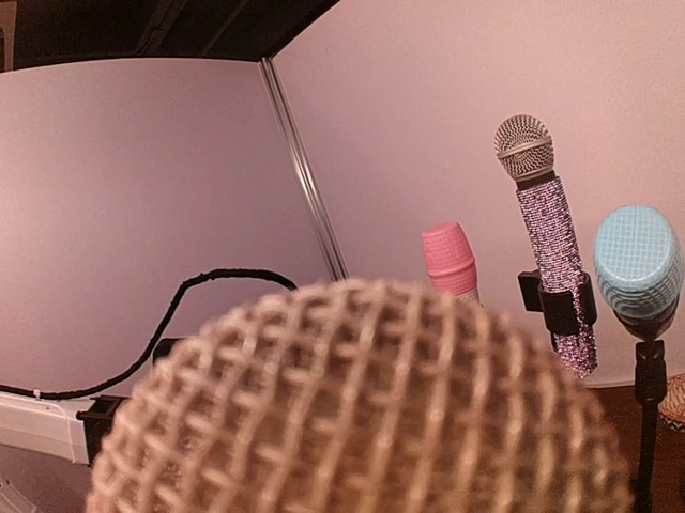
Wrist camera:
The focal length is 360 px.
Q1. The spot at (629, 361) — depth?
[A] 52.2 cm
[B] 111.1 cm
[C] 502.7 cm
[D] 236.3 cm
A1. A

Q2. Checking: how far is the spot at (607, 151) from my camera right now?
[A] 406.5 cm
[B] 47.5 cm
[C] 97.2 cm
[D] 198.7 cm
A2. B

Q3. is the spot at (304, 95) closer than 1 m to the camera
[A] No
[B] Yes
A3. B

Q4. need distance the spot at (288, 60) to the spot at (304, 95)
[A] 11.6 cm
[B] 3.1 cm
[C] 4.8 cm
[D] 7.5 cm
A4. A

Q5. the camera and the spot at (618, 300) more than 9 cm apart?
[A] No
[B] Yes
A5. B

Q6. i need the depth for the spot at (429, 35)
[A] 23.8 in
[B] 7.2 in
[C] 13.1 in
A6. A

